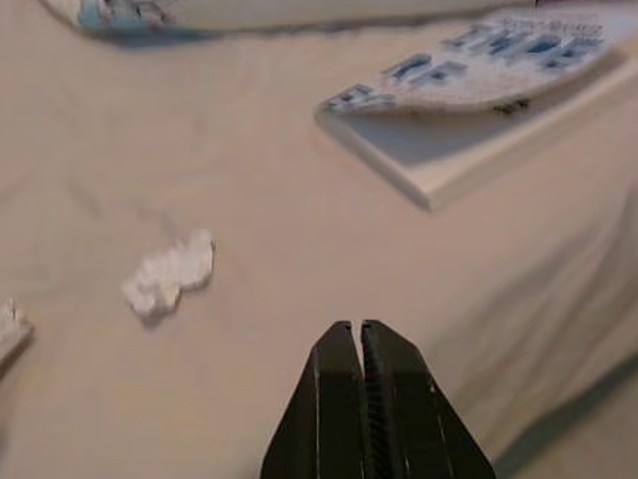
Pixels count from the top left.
distance from the surface at [139, 144] to the surface at [202, 90] is roughly 82 millimeters
The nearer to the camera, of the surface at [202, 90] and the surface at [601, 175], is the surface at [601, 175].
The surface at [111, 110] lies at roughly 529 millimeters from the camera.
The nearer to the camera, of the surface at [623, 3] and the surface at [520, 380], is the surface at [520, 380].
The estimated distance from the surface at [111, 110] to the surface at [520, 380] is 413 millimeters.
